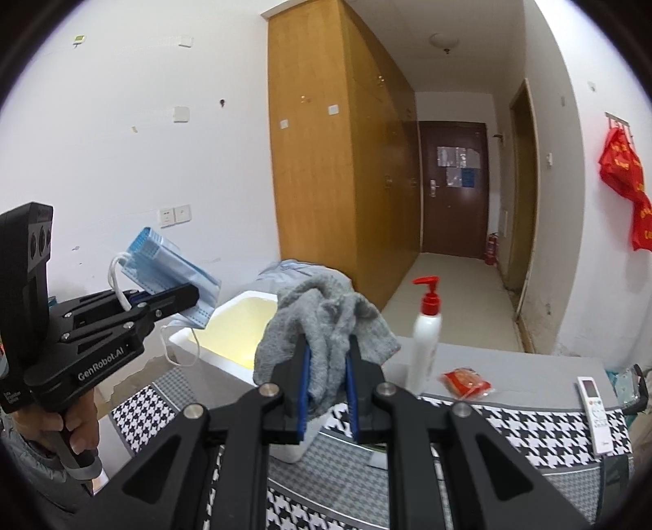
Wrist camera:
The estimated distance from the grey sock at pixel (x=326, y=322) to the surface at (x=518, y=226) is two hundred seventy-seven centimetres.
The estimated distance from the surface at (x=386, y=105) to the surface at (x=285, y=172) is one hundred fourteen centimetres.
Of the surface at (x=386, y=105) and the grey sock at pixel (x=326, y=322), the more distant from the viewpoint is the surface at (x=386, y=105).
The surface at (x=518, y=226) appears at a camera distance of one hundred ninety-seven centimetres.
